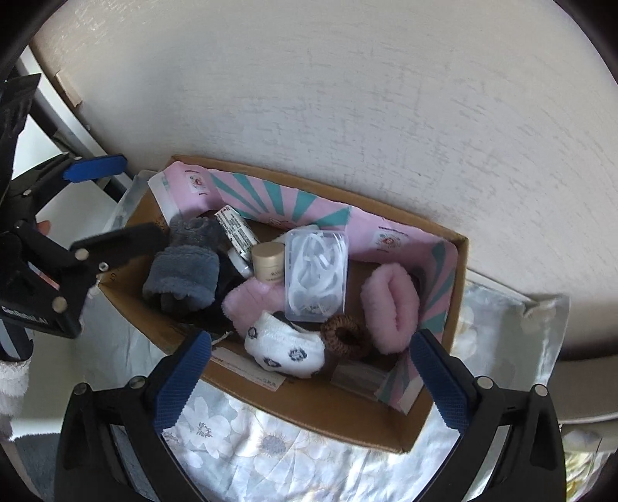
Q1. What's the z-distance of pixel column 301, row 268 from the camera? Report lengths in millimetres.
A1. about 210 mm

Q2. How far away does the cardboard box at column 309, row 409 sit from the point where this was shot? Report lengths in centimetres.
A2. about 14 cm

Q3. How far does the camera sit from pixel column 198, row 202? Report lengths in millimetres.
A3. about 267 mm

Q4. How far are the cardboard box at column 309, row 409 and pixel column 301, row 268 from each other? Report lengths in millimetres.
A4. about 118 mm

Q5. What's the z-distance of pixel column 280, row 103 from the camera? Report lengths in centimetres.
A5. about 15 cm

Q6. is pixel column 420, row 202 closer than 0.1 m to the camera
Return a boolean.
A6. false

